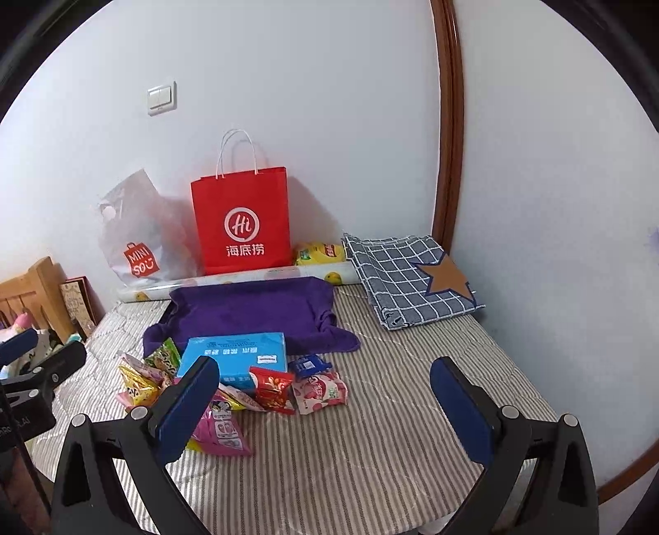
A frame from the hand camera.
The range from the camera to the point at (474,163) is 0.541 m.
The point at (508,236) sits 0.472 m from the camera.
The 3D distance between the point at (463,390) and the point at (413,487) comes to 0.236 m.
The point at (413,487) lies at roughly 0.206 m from the camera.
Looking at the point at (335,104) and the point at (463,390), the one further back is the point at (335,104).
